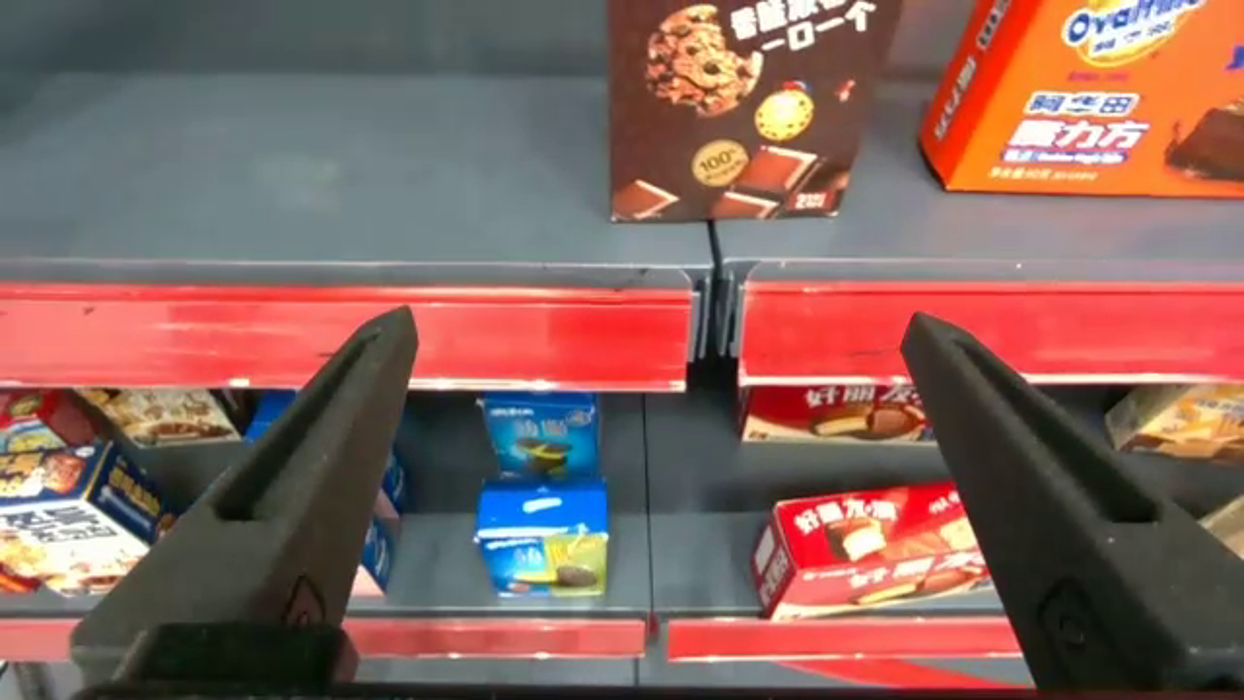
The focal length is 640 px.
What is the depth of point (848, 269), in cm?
22.5
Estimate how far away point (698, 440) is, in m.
0.60
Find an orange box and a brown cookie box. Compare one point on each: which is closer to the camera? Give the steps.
Orange box: pixel (1091, 100), depth ≈ 21.6 cm
Brown cookie box: pixel (741, 76), depth ≈ 19.5 cm
Depths: 19.5 < 21.6
Closer to the camera: brown cookie box
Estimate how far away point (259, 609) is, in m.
0.07
